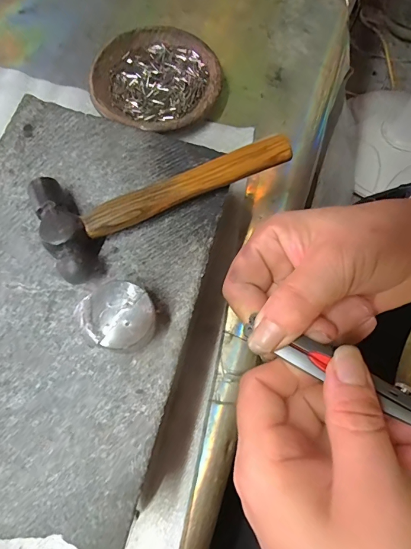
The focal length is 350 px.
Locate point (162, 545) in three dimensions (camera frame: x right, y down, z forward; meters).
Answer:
(-0.025, 0.159, 0.208)

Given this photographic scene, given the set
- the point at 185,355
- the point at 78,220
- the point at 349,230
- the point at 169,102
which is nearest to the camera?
the point at 349,230

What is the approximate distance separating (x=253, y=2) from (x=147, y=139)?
23.5 centimetres

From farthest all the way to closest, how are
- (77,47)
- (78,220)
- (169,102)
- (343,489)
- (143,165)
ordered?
(77,47) → (169,102) → (143,165) → (78,220) → (343,489)

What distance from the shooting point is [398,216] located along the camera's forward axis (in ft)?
0.57

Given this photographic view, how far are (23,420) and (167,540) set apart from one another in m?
0.11

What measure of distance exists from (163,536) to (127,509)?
2.42 inches

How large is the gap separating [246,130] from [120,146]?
0.12 meters

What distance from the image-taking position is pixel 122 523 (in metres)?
0.16

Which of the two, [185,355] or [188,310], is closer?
[188,310]

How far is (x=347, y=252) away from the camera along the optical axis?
0.529ft

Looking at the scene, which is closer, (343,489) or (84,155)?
(343,489)

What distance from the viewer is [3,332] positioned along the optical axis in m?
0.19

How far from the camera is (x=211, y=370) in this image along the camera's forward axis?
0.785 feet

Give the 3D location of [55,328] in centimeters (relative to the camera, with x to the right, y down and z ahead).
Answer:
(-8.1, 2.9, 19.2)

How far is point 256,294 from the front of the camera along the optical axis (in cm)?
18.5

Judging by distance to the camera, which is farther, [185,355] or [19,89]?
[19,89]

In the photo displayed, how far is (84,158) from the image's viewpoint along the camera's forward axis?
8.93 inches

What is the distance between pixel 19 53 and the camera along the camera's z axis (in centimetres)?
33.5

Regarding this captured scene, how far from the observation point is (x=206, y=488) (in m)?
0.22

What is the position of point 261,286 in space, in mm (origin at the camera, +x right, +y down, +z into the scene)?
(30, 6, 190)

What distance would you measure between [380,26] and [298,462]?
1.35 meters

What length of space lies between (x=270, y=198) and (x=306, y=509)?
217mm
